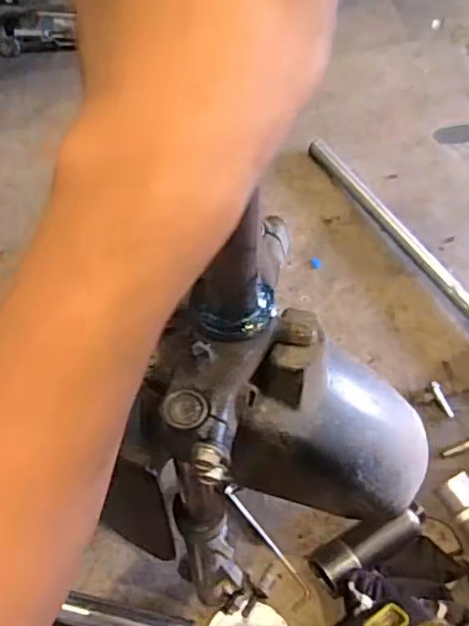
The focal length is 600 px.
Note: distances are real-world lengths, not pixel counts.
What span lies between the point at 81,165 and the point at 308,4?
7.6cm

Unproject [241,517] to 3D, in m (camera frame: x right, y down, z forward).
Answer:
(0.006, 0.261, 0.756)

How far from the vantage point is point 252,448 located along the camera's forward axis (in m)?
0.413

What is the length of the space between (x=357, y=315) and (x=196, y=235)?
30.85 inches

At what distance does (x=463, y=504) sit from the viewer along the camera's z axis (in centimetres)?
32.4

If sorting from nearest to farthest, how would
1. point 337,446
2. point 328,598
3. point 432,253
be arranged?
point 337,446 < point 328,598 < point 432,253

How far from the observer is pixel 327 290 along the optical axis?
0.954 m

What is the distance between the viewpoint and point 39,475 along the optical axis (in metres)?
0.180

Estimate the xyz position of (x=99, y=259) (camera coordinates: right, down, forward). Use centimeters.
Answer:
(-3.9, -1.5, 17.0)

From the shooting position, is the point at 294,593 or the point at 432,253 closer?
the point at 294,593

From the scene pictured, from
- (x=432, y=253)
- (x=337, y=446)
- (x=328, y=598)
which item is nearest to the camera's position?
(x=337, y=446)

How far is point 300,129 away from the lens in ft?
3.724

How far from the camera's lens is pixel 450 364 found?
891mm

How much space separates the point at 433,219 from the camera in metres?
1.034

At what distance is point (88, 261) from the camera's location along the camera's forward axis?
171 mm

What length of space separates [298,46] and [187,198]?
5.2 cm

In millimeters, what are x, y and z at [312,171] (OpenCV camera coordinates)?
(124, -234, 1062)

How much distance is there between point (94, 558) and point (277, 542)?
233 mm

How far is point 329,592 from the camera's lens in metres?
0.723

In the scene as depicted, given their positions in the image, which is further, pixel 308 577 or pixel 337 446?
pixel 308 577

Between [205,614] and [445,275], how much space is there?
58.5 cm

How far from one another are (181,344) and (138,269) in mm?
204
